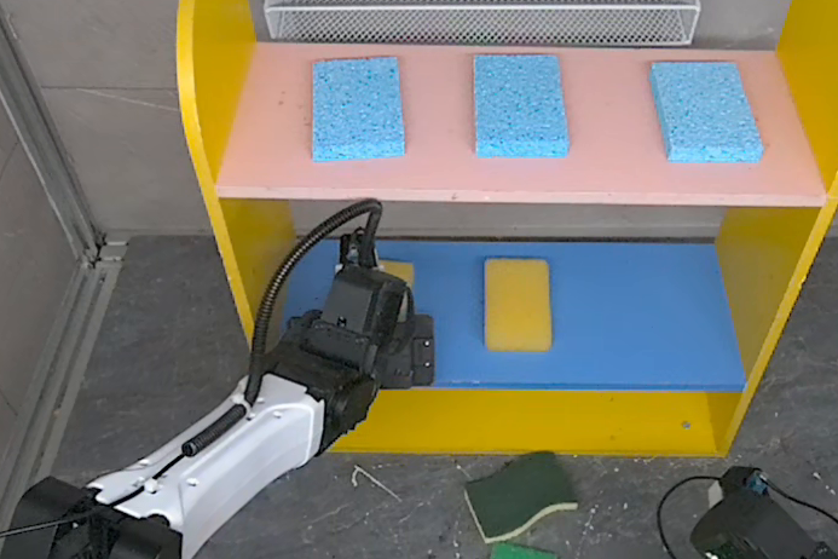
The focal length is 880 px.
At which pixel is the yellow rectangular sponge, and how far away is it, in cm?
(518, 298), 94.9 cm
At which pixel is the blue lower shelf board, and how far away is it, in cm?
(624, 315), 94.7 cm
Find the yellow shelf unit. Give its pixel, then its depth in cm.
(605, 257), 99.0 cm
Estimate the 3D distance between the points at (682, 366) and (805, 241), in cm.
22.8
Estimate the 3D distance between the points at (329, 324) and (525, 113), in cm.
23.9
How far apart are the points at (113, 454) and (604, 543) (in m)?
0.567
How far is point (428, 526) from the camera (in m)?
0.952
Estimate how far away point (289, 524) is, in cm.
95.8
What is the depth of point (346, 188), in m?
0.700
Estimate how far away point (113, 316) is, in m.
1.148
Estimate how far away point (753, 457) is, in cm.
101.0
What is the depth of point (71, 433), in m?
1.032
